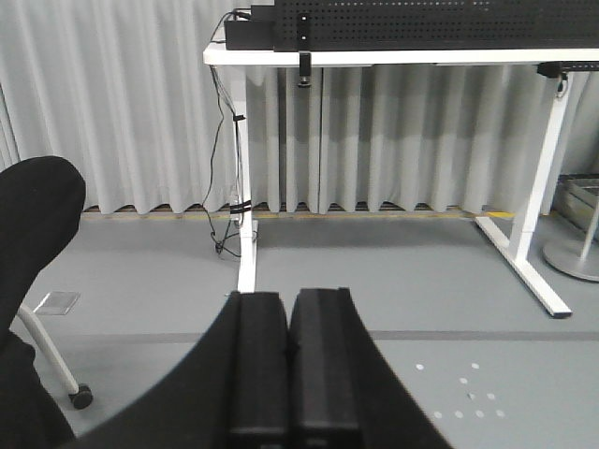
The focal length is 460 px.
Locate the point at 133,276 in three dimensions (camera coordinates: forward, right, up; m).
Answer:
(1.731, -0.584, -0.271)

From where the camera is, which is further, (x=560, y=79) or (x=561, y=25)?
(x=560, y=79)

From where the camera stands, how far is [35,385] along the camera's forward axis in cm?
75.6

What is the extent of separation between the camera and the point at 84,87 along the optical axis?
1903 millimetres

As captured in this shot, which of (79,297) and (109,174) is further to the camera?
(109,174)

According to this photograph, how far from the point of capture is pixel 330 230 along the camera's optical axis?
2.059 meters

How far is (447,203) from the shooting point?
218.0 cm

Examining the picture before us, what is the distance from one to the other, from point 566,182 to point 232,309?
2362 millimetres

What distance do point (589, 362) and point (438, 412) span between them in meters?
0.511

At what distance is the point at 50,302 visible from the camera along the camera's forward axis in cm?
158.6

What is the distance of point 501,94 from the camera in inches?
76.33

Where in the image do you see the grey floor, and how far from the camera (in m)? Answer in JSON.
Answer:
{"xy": [422, 298], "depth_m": 1.615}

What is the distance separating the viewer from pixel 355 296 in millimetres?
1584

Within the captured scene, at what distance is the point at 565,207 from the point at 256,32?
170.3 cm

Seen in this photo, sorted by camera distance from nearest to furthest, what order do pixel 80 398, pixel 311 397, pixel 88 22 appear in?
pixel 311 397 → pixel 80 398 → pixel 88 22

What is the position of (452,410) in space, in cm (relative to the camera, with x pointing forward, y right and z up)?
(119.8, 42.1, -53.3)

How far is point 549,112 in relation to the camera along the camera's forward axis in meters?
1.525

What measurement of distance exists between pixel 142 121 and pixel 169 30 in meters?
0.399
